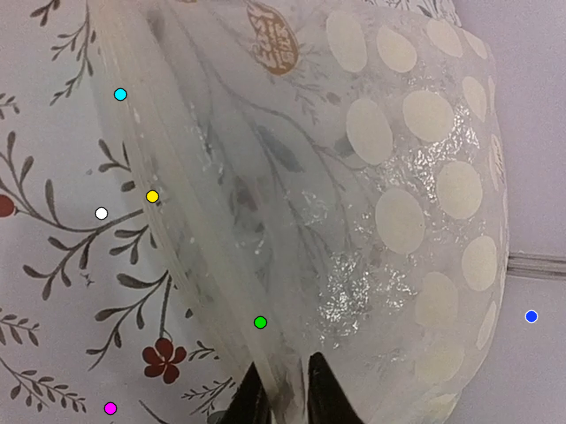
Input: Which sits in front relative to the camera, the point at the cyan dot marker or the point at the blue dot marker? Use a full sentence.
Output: In the comparison between the point at the cyan dot marker and the point at the blue dot marker, the closer to the camera is the point at the cyan dot marker.
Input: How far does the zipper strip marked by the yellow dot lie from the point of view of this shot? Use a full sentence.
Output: From the viewpoint of this photo, the zipper strip marked by the yellow dot is 96 millimetres away.
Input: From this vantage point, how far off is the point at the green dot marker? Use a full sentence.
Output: The point at the green dot marker has a depth from the camera of 121 millimetres.
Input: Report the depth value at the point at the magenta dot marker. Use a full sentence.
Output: The point at the magenta dot marker has a depth from the camera of 83 millimetres.
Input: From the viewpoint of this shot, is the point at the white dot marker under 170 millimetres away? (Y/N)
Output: Y.
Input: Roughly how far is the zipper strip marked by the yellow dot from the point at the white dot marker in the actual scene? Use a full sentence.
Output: Between the zipper strip marked by the yellow dot and the point at the white dot marker, the distance is 18 millimetres.
